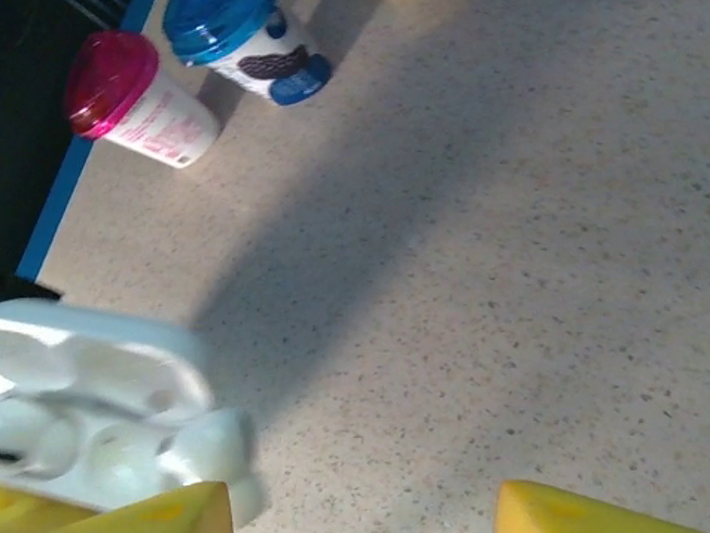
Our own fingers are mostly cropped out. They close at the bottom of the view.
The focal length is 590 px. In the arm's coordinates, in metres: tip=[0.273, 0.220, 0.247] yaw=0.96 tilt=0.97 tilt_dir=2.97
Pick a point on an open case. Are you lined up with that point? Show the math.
Open case: at (70, 408)
Going straight down, the gripper lands at: (621, 520)
Offset right in the picture ≈ -0.067 m
Offset up in the picture ≈ 0.022 m
Picture right, in the arm's axes = (cos(yaw), sin(yaw)) = (cos(0.96), sin(0.96)) = (0.574, 0.819)
Picture up, in the arm's axes = (-sin(yaw), cos(yaw)) = (-0.819, 0.574)
Move = offset right × picture right + offset up × picture up = -0.067 × (0.574, 0.819) + 0.022 × (-0.819, 0.574) = (-0.056, -0.042) m
New position = tip + move = (0.273, 0.220) + (-0.056, -0.042) = (0.217, 0.178) m
Length of the move = √((-0.056)² + (-0.042)²) = 0.070 m
Lined up (within 0.02 m)? 0.070 ≥ 0.02, so no
